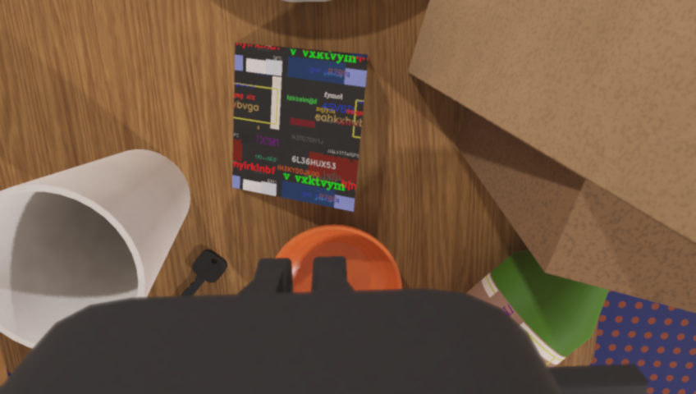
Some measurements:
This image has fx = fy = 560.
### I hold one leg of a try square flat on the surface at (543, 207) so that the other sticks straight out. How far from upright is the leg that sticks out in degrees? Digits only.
90

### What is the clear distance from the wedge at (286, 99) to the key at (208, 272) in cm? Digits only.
5

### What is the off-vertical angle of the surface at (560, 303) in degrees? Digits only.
56

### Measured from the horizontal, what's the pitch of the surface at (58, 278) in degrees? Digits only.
84

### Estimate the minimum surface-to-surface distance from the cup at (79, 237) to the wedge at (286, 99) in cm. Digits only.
3

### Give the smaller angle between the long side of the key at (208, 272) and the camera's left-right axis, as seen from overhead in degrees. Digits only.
50

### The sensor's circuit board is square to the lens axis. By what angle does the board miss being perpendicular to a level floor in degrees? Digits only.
71

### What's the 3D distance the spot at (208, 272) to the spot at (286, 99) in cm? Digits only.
13

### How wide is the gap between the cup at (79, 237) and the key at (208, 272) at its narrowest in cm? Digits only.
2

